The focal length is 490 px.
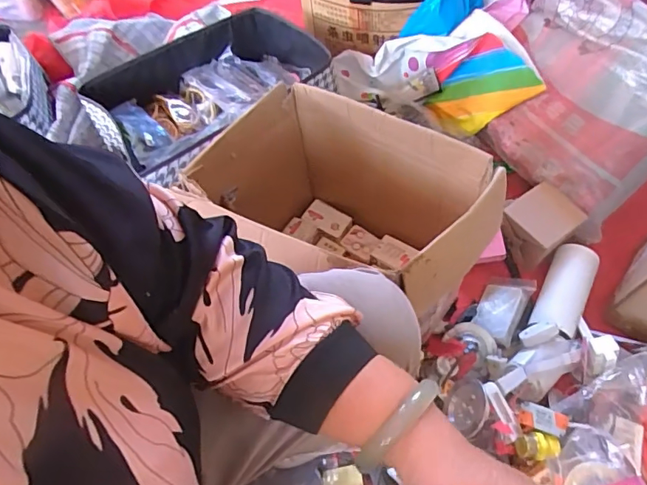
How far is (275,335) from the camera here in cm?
33.2

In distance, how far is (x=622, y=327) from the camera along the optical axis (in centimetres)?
80.2

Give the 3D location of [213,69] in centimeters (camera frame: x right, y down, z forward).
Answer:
(-23.6, -38.1, 108.9)

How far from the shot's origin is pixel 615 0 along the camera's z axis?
0.83m

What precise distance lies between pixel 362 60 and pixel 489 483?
920mm

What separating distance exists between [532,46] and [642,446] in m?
0.75

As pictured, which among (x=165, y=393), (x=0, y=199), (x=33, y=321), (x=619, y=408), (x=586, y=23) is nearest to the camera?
(x=0, y=199)

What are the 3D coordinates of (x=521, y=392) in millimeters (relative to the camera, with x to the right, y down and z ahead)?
(307, 232, 730)

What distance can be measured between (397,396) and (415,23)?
863 millimetres

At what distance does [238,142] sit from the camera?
0.70 metres

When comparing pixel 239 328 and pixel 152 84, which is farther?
pixel 152 84

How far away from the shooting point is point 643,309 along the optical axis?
29.15 inches

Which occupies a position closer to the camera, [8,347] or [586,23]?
[8,347]

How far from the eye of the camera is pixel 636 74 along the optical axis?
0.81m

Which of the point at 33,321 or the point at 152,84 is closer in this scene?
the point at 33,321

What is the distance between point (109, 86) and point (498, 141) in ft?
2.60

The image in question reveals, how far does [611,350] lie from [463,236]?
35.4cm

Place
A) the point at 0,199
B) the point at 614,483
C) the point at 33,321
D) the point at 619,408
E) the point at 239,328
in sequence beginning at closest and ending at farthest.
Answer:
the point at 0,199
the point at 33,321
the point at 239,328
the point at 614,483
the point at 619,408

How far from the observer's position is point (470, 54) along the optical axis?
949mm

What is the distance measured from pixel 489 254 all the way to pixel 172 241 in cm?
68.1

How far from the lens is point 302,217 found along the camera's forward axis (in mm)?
908

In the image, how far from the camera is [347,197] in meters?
0.88

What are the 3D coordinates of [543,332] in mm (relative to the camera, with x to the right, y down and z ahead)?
(360, 146, 764)
